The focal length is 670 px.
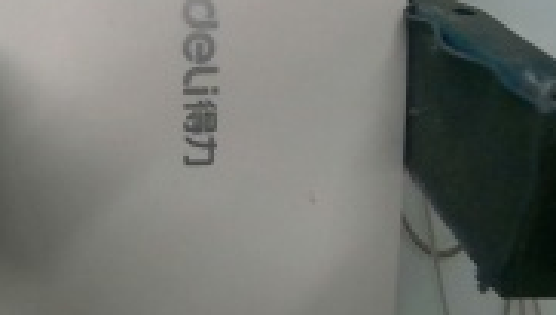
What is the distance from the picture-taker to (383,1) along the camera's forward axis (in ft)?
0.339

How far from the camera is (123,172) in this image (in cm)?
9.8

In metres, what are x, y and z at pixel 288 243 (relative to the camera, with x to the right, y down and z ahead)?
(0.001, 0.013, 0.107)

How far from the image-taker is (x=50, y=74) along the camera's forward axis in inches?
3.64

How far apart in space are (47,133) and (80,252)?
0.019 m

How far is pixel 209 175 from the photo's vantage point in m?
0.102

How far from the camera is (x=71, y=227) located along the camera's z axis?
0.099m

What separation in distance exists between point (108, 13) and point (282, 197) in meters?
0.039

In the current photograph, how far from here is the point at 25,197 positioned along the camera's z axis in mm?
96

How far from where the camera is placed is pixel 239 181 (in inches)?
4.06

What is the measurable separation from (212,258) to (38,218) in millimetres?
27

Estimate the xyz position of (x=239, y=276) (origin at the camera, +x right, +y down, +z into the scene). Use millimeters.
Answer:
(-6, 18, 106)

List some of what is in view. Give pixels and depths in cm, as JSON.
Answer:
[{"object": "flat silver-white eraser", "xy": [184, 96], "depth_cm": 9.8}]

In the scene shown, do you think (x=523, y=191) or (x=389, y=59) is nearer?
(x=523, y=191)

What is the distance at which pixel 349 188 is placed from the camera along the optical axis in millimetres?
108
